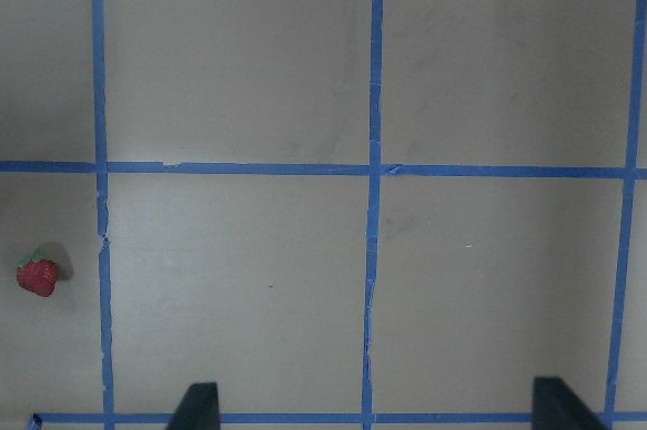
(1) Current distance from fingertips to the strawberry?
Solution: The gap is 381 mm.
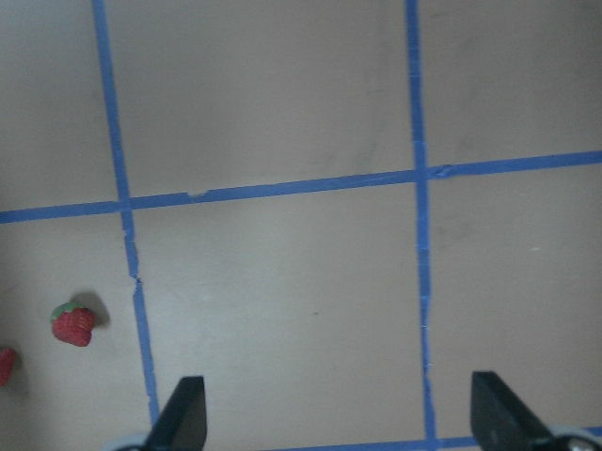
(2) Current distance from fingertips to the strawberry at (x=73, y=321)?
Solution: The gap is 288 mm.
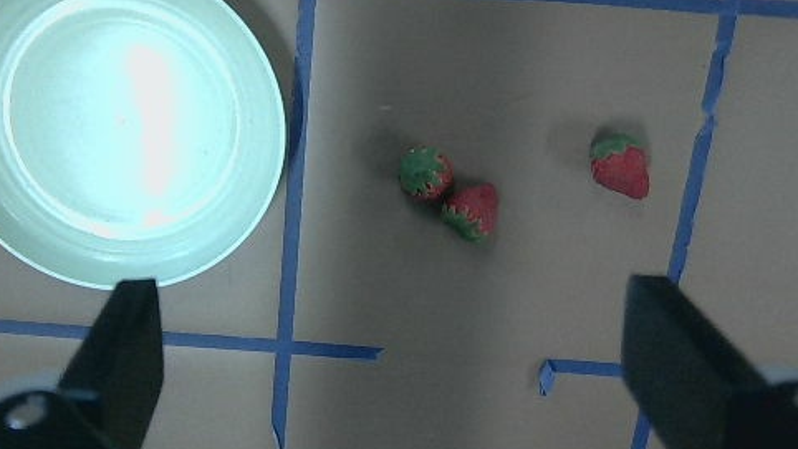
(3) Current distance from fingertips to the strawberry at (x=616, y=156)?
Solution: The gap is 308 mm.
